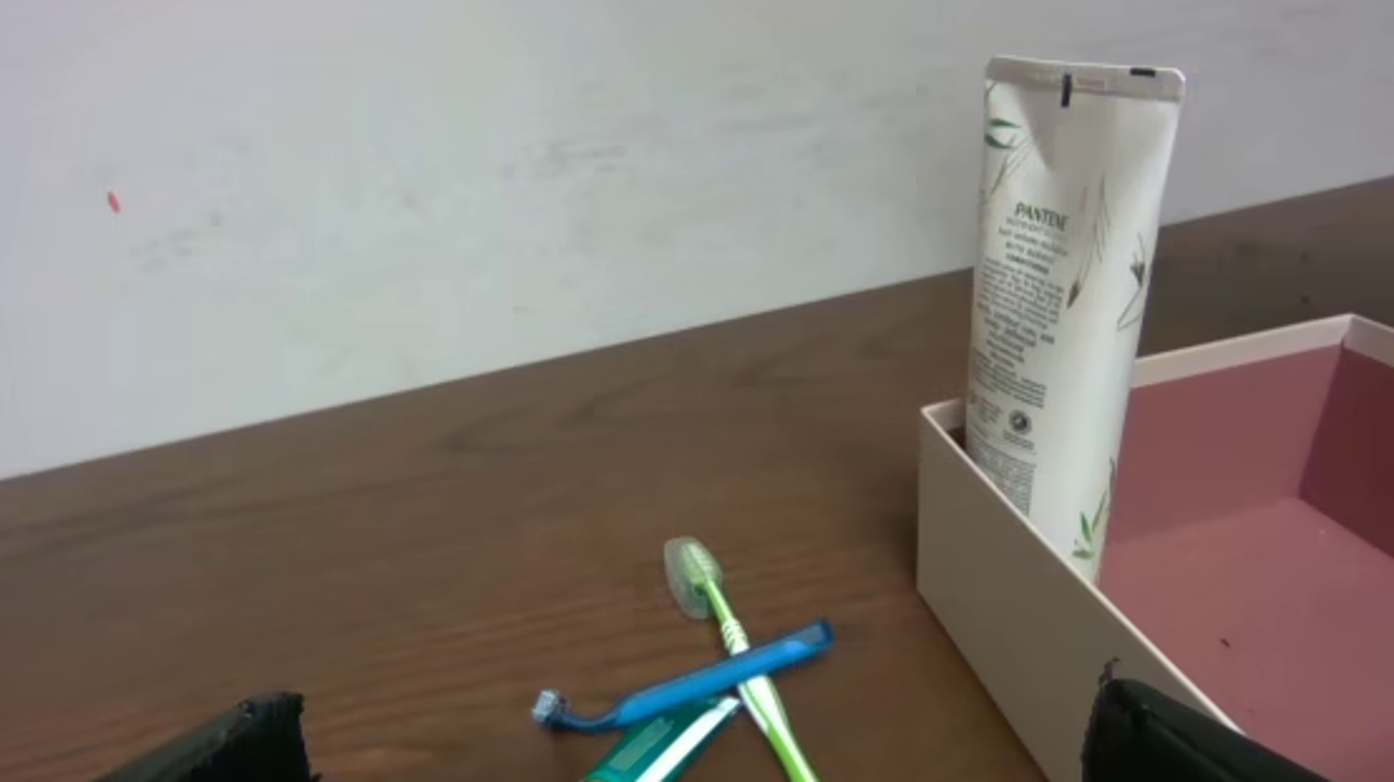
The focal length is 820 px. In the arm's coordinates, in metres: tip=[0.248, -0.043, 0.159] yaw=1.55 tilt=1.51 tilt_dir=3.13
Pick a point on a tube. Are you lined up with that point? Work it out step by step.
Tube: at (1080, 134)
Where the gripper would land if lowered straight down: below the image
Gap right in the image ≈ 0.113 m
Gap up in the image ≈ 0.169 m
Image right, in the arm's axes = (cos(yaw), sin(yaw)) = (cos(1.55), sin(1.55)) = (0.021, 1.000)
Image up, in the arm's axes = (-sin(yaw), cos(yaw)) = (-1.000, 0.021)
Move = gap right × image right + gap up × image up = 0.113 × (0.021, 1.000) + 0.169 × (-1.000, 0.021) = (-0.167, 0.117) m
Target = tip + move = (0.248, -0.043) + (-0.167, 0.117) = (0.081, 0.074) m
Distance to move = √((-0.167)² + 0.117²) = 0.204 m
Lined up (within 0.02 m)? 0.204 ≥ 0.02, so no
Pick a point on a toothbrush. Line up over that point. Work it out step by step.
Toothbrush: at (801, 647)
Where the gripper would land if lowered straight down: below the image
Gap right in the image ≈ 0.030 m
Gap up in the image ≈ 0.169 m
Image right, in the arm's axes = (cos(yaw), sin(yaw)) = (cos(1.55), sin(1.55)) = (0.021, 1.000)
Image up, in the arm's axes = (-sin(yaw), cos(yaw)) = (-1.000, 0.021)
Move = gap right × image right + gap up × image up = 0.030 × (0.021, 1.000) + 0.169 × (-1.000, 0.021) = (-0.168, 0.034) m
Target = tip + move = (0.248, -0.043) + (-0.168, 0.034) = (0.080, -0.009) m
Distance to move = √((-0.168)² + 0.034²) = 0.171 m
Already lined up (within 0.02 m)? 0.171 ≥ 0.02, so no
